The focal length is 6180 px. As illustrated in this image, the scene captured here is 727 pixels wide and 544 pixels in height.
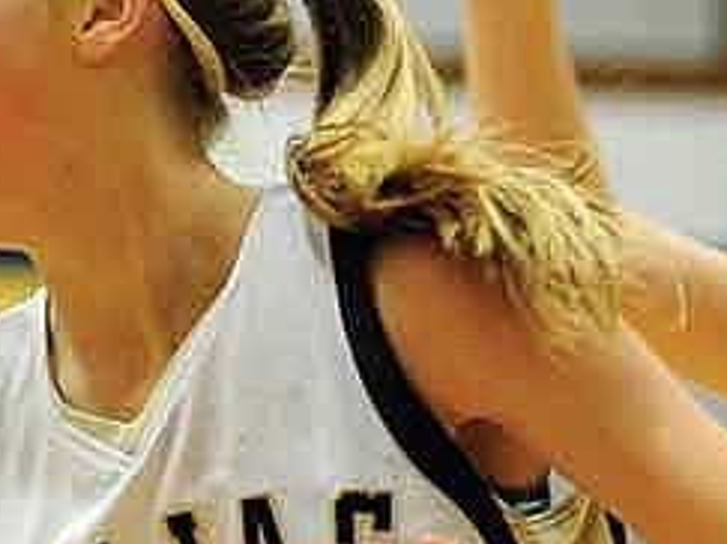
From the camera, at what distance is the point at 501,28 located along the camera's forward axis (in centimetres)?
664

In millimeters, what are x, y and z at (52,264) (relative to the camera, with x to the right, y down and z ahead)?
(-267, -6, 5313)

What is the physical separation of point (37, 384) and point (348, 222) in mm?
425

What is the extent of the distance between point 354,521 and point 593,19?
22499mm

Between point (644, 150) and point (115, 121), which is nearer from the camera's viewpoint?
point (115, 121)

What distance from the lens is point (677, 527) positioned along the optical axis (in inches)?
196

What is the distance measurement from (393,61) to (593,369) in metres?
0.53

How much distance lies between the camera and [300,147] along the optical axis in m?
5.26

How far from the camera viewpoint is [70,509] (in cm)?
532

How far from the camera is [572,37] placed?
2762 centimetres

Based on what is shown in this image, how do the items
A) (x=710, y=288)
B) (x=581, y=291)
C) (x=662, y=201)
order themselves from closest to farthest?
(x=581, y=291) < (x=710, y=288) < (x=662, y=201)

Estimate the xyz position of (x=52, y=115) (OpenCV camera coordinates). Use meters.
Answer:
(-0.26, -0.13, 5.18)

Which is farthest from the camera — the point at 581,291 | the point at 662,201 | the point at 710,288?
the point at 662,201

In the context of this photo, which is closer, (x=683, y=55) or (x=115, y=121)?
(x=115, y=121)

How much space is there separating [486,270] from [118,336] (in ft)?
1.66

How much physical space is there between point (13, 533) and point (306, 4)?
1.77 feet

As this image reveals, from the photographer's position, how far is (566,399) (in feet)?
16.4

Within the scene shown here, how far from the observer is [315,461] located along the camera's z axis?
5173 millimetres

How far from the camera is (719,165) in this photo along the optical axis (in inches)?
998

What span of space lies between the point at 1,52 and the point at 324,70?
0.46 m

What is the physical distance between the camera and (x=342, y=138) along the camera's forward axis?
17.1ft

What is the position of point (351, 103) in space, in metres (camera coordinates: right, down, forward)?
(-0.01, -0.15, 5.31)

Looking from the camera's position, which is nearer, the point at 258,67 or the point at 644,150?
the point at 258,67
